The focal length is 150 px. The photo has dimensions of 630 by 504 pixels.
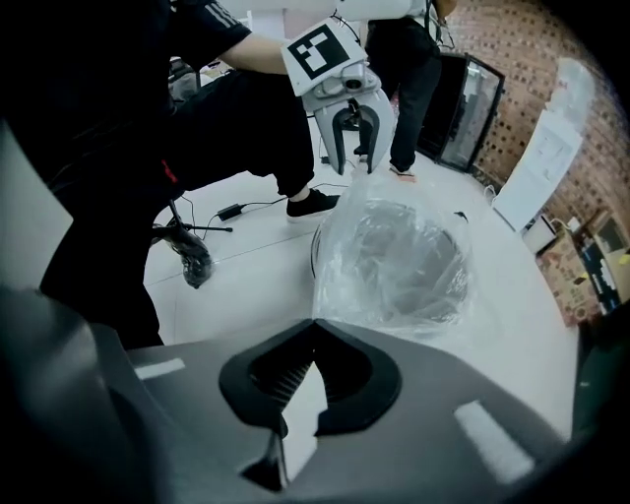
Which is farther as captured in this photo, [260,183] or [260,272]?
[260,183]

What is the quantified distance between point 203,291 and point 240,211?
43.3 cm

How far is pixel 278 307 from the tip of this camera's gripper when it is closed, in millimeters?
382

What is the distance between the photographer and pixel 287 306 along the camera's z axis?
44.4cm

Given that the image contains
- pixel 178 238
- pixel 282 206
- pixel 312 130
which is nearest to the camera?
pixel 178 238

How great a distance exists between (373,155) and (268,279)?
18.74 inches

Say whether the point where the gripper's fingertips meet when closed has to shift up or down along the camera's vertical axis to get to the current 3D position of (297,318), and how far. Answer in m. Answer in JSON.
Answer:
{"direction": "down", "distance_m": 0.164}

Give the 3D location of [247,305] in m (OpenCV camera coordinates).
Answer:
(-0.226, 0.197, 0.450)

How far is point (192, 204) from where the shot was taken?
0.855 meters

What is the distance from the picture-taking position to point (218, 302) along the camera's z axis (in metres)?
0.455

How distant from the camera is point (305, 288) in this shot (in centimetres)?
47.8

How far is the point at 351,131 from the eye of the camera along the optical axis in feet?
5.239

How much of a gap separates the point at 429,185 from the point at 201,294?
4.633ft

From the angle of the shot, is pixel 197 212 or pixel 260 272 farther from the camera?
pixel 197 212

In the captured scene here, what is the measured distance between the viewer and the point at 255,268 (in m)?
0.534

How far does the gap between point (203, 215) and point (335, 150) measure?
0.910 metres

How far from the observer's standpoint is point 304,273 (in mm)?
512

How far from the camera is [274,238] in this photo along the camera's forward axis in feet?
2.013

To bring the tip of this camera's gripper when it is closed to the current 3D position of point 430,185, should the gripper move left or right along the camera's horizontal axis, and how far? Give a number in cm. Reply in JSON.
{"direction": "right", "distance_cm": 80.0}

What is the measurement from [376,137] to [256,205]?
2.377ft

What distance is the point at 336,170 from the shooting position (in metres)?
0.214

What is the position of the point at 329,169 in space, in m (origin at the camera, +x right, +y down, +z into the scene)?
(0.094, -0.536, 0.969)

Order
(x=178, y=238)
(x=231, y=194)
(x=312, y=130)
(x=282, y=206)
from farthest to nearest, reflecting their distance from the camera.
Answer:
(x=312, y=130) > (x=231, y=194) > (x=282, y=206) > (x=178, y=238)

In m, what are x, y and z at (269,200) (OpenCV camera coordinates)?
(-0.254, -0.252, 0.773)

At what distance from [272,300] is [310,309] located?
0.129m

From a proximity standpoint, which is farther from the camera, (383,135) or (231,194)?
(231,194)

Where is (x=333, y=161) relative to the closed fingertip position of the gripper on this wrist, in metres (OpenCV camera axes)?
(0.033, -0.180, 0.098)
